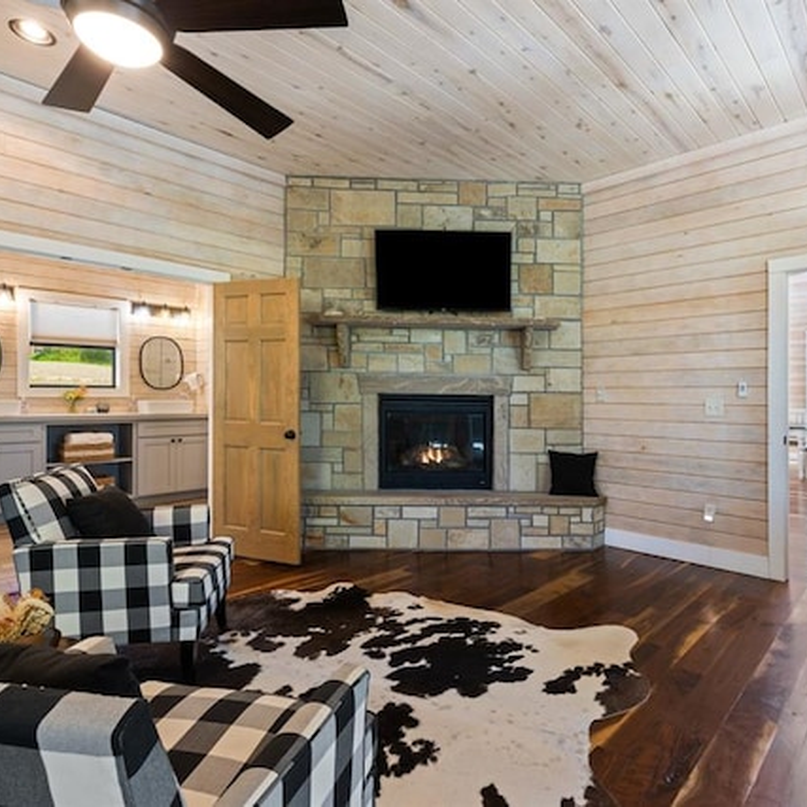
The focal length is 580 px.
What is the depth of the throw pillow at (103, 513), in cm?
257.0
